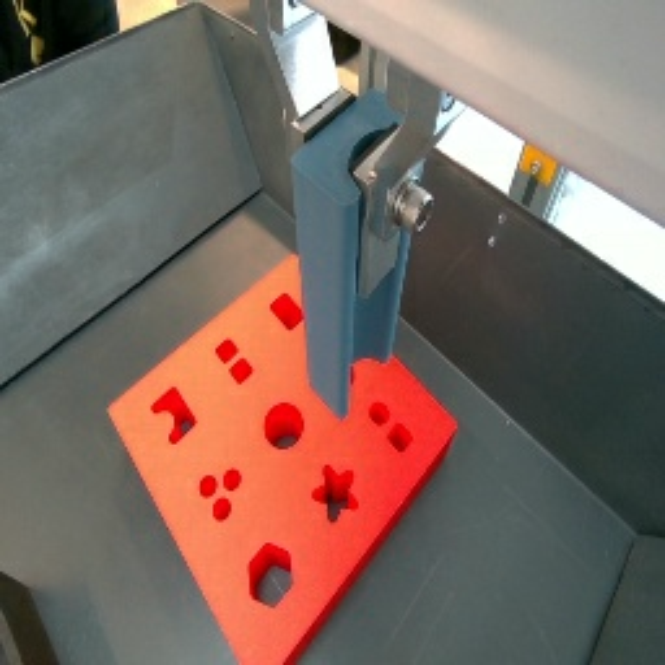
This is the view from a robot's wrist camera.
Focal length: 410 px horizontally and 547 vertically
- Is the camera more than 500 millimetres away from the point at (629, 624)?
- No
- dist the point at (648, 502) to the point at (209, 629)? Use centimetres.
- roughly 39 centimetres
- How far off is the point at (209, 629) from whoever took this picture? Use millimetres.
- 331 millimetres, roughly.
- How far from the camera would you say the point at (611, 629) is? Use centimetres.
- It's about 32 centimetres away.
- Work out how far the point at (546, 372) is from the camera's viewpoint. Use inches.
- Approximately 15 inches.
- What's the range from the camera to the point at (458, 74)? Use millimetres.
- Roughly 72 millimetres from the viewpoint.
